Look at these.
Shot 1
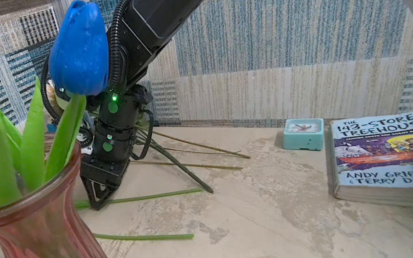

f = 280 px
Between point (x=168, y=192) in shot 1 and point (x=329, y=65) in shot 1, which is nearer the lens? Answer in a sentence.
Looking at point (x=329, y=65) in shot 1 and point (x=168, y=192) in shot 1, the camera sits closer to point (x=168, y=192) in shot 1.
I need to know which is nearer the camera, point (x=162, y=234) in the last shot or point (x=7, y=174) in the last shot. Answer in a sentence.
For point (x=162, y=234) in the last shot versus point (x=7, y=174) in the last shot, closer to the camera is point (x=7, y=174) in the last shot.
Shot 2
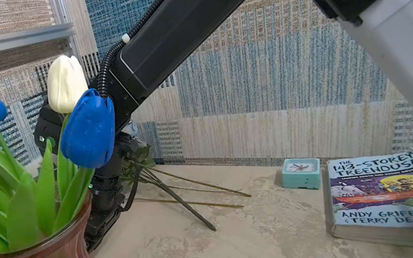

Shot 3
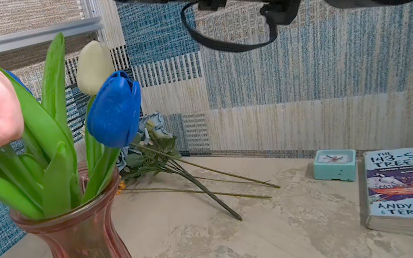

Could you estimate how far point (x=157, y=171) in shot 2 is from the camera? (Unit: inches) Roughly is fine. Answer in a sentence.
Seen from the camera, point (x=157, y=171) in shot 2 lies at a depth of 29 in.
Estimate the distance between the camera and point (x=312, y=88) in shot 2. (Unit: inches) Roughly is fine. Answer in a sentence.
The scene depth at point (x=312, y=88) in shot 2 is 26 in.
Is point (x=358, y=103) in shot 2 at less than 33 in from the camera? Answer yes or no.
yes
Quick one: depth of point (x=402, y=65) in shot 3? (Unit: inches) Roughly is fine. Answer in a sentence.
The picture puts point (x=402, y=65) in shot 3 at a depth of 25 in.
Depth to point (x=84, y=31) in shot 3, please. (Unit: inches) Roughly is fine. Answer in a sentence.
Point (x=84, y=31) in shot 3 appears at a camera distance of 28 in.
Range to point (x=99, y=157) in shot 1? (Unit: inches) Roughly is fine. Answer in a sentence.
From the look of it, point (x=99, y=157) in shot 1 is 16 in from the camera.
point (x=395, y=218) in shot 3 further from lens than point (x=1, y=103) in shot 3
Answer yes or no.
yes
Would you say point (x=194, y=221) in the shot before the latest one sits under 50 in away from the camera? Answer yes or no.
yes
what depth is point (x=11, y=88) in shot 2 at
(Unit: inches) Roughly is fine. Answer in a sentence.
The camera is separated from point (x=11, y=88) in shot 2 by 23 in.
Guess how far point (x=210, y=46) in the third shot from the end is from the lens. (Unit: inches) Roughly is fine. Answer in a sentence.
Looking through the camera, point (x=210, y=46) in the third shot from the end is about 27 in away.
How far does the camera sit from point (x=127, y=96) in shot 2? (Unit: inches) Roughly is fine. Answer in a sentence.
The camera sees point (x=127, y=96) in shot 2 at a depth of 12 in.
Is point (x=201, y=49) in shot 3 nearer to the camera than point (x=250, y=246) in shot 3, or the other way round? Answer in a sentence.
For point (x=250, y=246) in shot 3 versus point (x=201, y=49) in shot 3, closer to the camera is point (x=250, y=246) in shot 3.
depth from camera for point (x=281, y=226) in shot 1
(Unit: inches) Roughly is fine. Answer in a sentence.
Point (x=281, y=226) in shot 1 lies at roughly 16 in from the camera.
